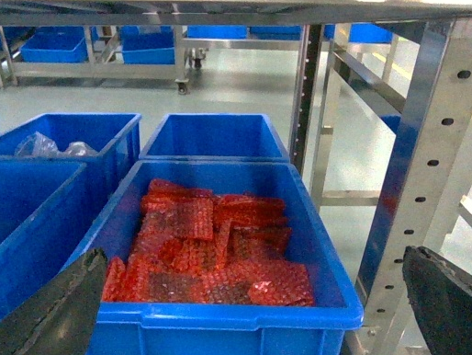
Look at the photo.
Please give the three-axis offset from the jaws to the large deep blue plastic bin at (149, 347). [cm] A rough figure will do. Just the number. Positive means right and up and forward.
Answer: [-9, -29, 18]
